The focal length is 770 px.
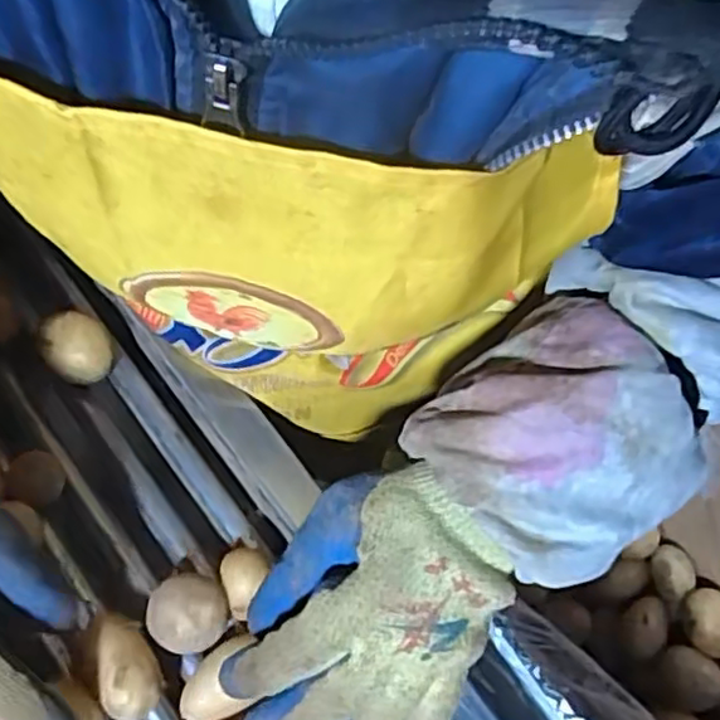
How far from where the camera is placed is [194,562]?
18.46 inches

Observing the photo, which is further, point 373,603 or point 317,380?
point 317,380

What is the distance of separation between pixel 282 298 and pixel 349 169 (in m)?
0.082

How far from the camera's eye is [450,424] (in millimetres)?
343

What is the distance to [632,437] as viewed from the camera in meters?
0.336

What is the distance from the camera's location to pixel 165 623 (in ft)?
1.389

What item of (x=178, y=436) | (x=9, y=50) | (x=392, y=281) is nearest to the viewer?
(x=9, y=50)

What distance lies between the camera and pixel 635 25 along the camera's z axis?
129 millimetres

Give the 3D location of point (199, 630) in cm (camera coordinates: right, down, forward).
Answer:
(-8.8, 14.8, 42.2)

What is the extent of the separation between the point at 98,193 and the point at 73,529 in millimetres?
299

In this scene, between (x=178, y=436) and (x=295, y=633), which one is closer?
(x=295, y=633)

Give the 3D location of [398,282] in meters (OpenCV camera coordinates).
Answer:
(0.012, -0.025, 0.249)

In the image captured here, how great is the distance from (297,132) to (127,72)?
4.8cm

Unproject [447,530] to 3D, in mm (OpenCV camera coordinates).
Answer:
(39, 76, 345)

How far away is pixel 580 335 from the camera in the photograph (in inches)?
14.01

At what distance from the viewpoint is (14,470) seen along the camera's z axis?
1.535 feet

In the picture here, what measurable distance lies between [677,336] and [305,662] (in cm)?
22.2

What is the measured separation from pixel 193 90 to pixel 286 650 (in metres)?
0.246

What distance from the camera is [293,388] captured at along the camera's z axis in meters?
0.442

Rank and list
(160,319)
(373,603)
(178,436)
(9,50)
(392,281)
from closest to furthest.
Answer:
1. (9,50)
2. (392,281)
3. (373,603)
4. (160,319)
5. (178,436)

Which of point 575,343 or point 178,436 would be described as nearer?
point 575,343

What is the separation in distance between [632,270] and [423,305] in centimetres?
14.0

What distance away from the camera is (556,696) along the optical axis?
0.418 metres
